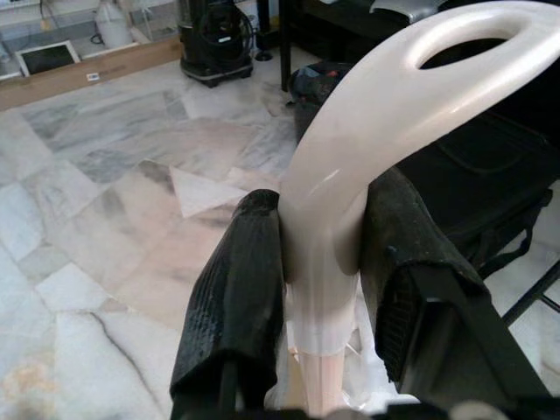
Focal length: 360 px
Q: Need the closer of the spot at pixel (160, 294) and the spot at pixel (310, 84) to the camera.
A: The spot at pixel (160, 294)
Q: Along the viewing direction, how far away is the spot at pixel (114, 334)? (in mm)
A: About 860 millimetres
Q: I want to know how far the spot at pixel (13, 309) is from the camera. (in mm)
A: About 917 millimetres
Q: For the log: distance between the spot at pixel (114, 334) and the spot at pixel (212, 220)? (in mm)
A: About 407 millimetres
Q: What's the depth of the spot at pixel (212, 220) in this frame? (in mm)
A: About 1097 millimetres
